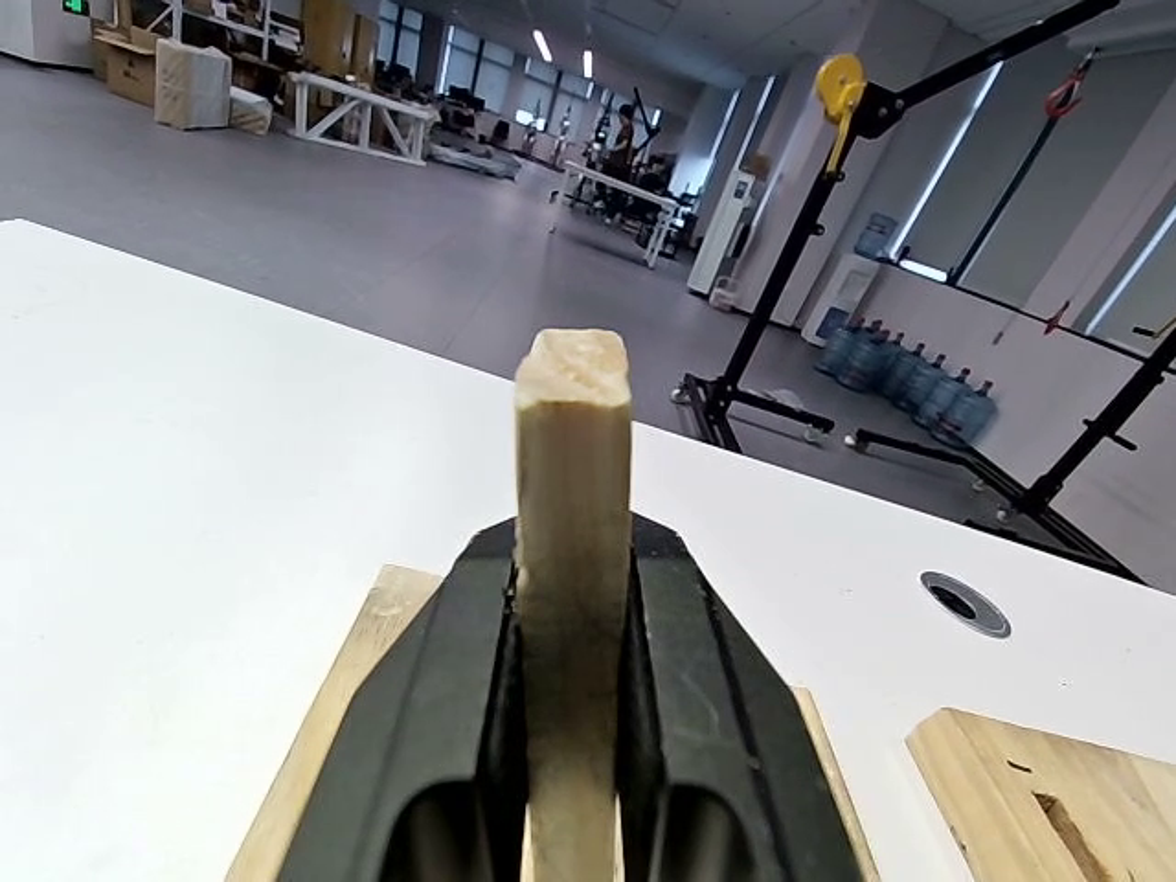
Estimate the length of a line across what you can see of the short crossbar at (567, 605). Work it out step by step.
Physical span ≈ 1.3 cm
Edge pixels: (515, 605), (625, 605)
Apparent span = 625 − 515 = 110 px
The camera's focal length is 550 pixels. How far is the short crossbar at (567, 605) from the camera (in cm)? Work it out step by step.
Depth = focal length × physical span ÷ apparent span = 550 × 1.3 ÷ 110 = 6.5 cm
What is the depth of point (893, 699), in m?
0.268
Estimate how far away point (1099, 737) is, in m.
0.297
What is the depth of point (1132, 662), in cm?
38.1
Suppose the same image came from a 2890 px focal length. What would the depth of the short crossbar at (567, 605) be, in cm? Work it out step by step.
Depth = focal length × physical span ÷ apparent span = 2890 × 1.3 ÷ 110 = 34.2 cm
